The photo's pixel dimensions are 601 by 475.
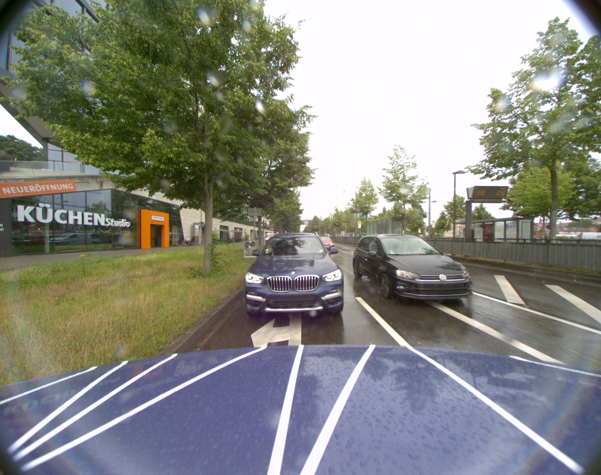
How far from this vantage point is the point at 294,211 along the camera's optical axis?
118 feet

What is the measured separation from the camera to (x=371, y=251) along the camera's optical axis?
633cm

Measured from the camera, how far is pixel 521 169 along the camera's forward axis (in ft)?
27.4

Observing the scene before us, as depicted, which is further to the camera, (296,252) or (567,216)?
(567,216)

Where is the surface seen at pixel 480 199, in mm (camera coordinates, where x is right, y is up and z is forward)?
(8613, 1927, 10147)

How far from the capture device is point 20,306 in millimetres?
4289

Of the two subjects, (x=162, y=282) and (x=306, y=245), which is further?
(x=162, y=282)

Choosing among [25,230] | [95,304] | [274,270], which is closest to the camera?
[274,270]

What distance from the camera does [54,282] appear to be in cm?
616

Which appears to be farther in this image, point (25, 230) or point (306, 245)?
point (25, 230)

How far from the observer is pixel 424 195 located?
15.8 metres

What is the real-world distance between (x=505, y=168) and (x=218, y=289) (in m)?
11.7

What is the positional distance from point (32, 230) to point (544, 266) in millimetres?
39474

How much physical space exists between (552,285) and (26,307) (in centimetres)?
1307

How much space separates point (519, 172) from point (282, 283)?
1036cm

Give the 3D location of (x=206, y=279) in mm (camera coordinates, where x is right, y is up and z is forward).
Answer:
(-3056, -1274, 6786)

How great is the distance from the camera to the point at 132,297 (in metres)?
4.70

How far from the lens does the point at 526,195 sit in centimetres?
1820

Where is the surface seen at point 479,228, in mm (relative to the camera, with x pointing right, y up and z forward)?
(20115, 1328, 23834)

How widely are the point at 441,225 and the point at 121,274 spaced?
54393 mm

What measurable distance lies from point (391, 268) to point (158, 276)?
782 centimetres

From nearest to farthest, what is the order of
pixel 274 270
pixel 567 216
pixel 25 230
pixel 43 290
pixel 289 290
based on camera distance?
1. pixel 289 290
2. pixel 274 270
3. pixel 43 290
4. pixel 25 230
5. pixel 567 216

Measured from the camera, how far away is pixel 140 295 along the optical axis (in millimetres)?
4903
